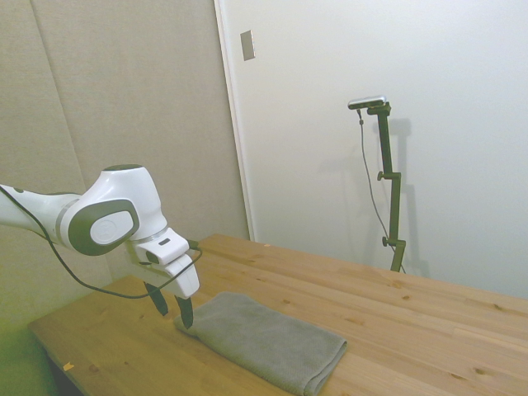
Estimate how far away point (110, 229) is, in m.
0.522
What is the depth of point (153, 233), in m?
0.599
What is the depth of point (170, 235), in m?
0.621
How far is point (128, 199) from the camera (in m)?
0.555
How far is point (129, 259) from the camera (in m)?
0.693
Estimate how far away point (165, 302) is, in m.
0.727
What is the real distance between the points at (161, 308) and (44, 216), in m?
0.306
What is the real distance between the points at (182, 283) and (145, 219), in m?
0.133
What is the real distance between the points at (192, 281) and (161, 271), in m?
0.070
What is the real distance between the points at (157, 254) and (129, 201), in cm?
10.5
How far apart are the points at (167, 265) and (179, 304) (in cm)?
10.7
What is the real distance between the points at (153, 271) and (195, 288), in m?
0.097
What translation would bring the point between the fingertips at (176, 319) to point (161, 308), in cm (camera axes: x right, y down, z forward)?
-3.8, -2.0, 1.4
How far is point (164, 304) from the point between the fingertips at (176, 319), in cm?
4.7
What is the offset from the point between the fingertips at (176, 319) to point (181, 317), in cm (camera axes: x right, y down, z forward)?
2.3, -2.3, -4.7
